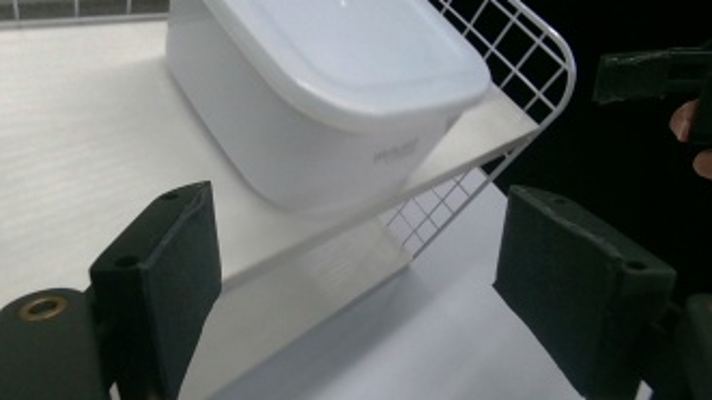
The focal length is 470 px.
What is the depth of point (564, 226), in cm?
8.6
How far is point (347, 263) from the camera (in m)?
0.443
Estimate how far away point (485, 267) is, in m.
0.542
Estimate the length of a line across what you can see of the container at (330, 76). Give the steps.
Actual size: about 13.4 cm
Edges: (183, 90), (485, 90)
Size in pixels = 485 - 183 = 302 px
